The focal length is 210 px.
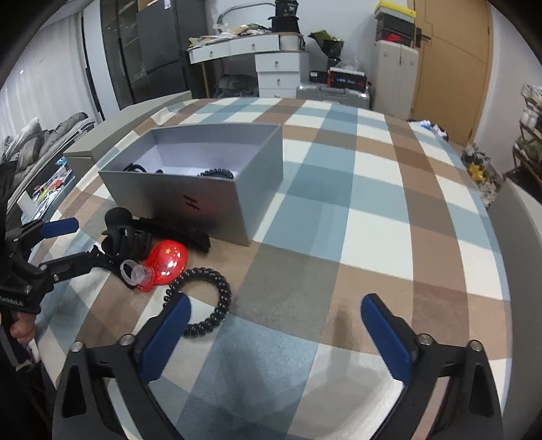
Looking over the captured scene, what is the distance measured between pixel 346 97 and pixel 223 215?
4.216ft

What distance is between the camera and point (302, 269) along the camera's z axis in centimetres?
15.3

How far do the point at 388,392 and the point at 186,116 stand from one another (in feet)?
1.95

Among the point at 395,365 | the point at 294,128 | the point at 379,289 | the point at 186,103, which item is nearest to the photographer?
the point at 395,365

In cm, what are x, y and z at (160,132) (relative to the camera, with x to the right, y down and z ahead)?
(-15.1, -13.2, 21.4)

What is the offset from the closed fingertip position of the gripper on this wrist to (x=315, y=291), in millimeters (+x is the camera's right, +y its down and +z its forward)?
(25, 3, 12)

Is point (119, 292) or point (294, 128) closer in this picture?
point (119, 292)

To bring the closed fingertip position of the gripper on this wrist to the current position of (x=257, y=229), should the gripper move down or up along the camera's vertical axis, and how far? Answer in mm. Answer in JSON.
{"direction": "up", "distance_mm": 41}

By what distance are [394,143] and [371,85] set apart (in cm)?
121.2

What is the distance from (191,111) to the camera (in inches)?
17.49

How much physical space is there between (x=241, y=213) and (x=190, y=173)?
14.7 cm

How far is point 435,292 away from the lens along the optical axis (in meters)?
0.13

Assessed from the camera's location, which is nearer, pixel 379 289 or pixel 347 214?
pixel 379 289

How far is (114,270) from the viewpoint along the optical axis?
0.484 ft

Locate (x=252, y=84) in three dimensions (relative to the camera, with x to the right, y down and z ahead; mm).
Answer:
(-229, -1394, 1557)

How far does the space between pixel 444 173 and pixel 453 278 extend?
7.88 inches

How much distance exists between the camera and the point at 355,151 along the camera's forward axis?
264mm

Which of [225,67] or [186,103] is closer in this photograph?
[186,103]

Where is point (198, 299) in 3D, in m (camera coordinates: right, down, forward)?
(-0.058, 0.047, 0.140)

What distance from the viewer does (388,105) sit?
109.2 cm

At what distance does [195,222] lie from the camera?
166 mm

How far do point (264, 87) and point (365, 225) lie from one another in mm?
1644

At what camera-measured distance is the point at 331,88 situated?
101.9cm

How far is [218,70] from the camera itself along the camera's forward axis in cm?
159.8

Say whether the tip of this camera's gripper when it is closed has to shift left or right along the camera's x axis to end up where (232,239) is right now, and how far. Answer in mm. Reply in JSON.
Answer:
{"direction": "left", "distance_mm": 38}

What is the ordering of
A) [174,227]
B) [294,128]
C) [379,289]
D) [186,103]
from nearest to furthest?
[379,289]
[174,227]
[294,128]
[186,103]

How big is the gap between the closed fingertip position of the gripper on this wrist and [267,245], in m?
0.05
